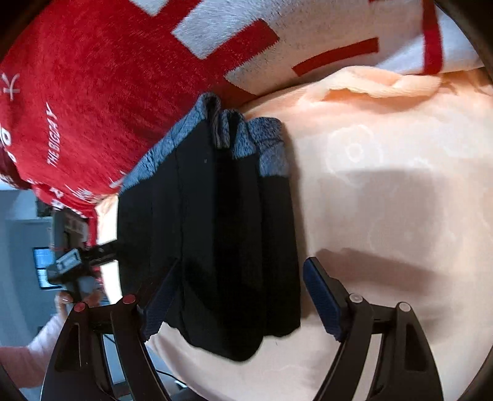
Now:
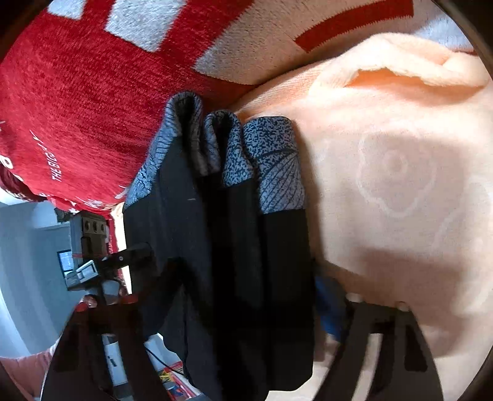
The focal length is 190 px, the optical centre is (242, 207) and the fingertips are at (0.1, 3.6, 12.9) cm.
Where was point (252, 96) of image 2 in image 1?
[254, 103]
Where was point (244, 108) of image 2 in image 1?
[248, 111]
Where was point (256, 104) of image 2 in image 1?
[257, 109]
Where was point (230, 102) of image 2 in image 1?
[238, 106]
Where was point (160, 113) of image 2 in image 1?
[187, 105]
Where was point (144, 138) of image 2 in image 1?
[162, 125]
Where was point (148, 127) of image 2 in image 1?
[171, 115]
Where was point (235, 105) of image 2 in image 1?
[241, 108]
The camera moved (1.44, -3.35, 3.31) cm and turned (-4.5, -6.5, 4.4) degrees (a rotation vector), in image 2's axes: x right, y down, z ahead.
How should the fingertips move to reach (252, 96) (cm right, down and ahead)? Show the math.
Same point in image 1: (254, 103)
Lens distortion: large, but it mostly cancels out here
Corrected for the turn = (254, 103) rotated by (4.5, 6.5, -4.4) degrees = (268, 80)
Parallax in x = 268 - 252 = 16 px
Pixels from centre = 268 - 242 = 26 px
Depth = (focal length * move right - pixels from centre * move ahead) / parallax = (190 * 1.44 - 26 * 3.31) / 16 = (273.6 - 86.06) / 16 = 187.54 / 16 = 11.7 cm
Right of the camera ≈ 0.7 cm
Down from the camera ≈ -7.8 cm
From the fingertips = (right, down, depth) - fingertips = (0.7, -7.8, 11.7) - (0.1, 3.6, 12.9) = (0.6, -11.4, -1.2) cm
Would closing now pinch that exact spot? no
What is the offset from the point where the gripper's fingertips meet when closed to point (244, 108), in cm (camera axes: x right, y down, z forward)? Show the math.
Same point in image 1: (248, 111)
Lens distortion: large, but it mostly cancels out here
Corrected for the turn = (248, 111) rotated by (4.5, 6.5, -4.4) degrees = (262, 90)
Parallax in x = 262 - 244 = 18 px
Pixels from centre = 262 - 242 = 20 px
Depth = (focal length * move right - pixels from centre * move ahead) / parallax = (190 * 1.44 - 20 * 3.31) / 18 = (273.6 - 66.2) / 18 = 207.4 / 18 = 11.5 cm
Right of the camera ≈ 0.2 cm
Down from the camera ≈ -6.6 cm
From the fingertips = (right, down, depth) - fingertips = (0.2, -6.6, 11.5) - (0.1, 3.6, 12.9) = (0.1, -10.2, -1.4) cm
Would closing now pinch that exact spot? no
